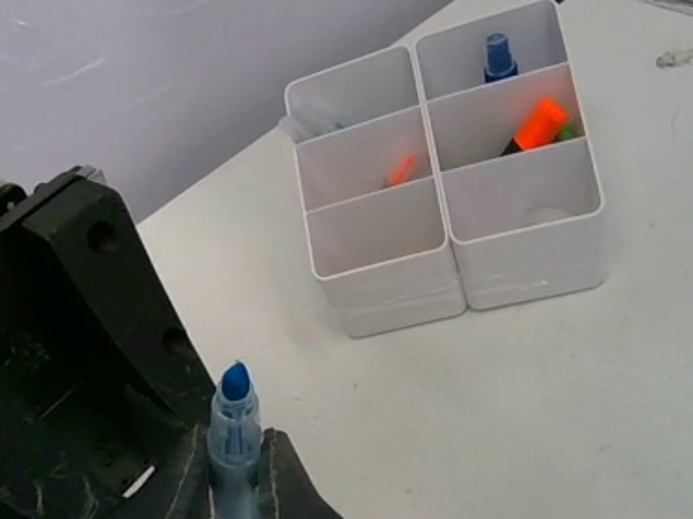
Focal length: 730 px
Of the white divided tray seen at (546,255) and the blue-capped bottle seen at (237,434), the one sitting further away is the white divided tray.
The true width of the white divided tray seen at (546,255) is 19 cm.
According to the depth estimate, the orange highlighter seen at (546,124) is 47 cm from the camera.
